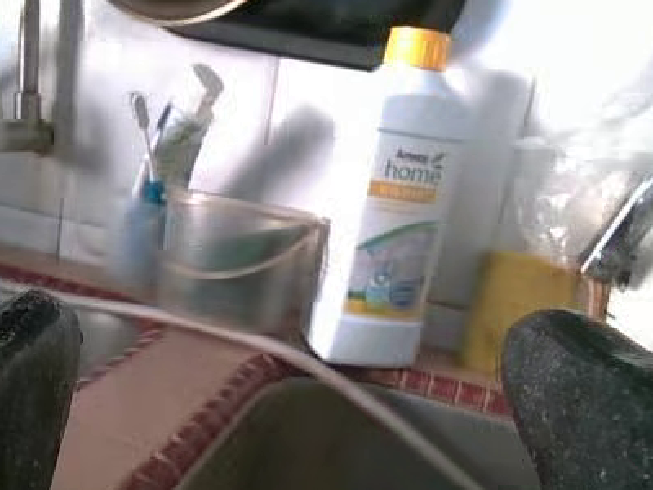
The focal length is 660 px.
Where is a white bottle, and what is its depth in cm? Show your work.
Pixel: (397, 172)
Edges: (350, 363), (427, 32)
Size in pixels = sqrt((427 - 350)**2 + (363 - 32)**2) = 340 px
Actual size ~ 22.6 cm
Depth = focal length * actual size / size in pixels = 660 * 22.6 / 340 = 43.9 cm
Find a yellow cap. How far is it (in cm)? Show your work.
Pixel: (417, 48)
Edges: (389, 43), (448, 52)
Size in pixels = sqrt((448 - 389)**2 + (52 - 43)**2) = 60 px
Actual size ~ 3.8 cm
Depth = focal length * actual size / size in pixels = 660 * 3.8 / 60 = 41.8 cm
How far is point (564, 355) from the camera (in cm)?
8.5
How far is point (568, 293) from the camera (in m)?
0.464
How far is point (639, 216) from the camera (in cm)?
39.4
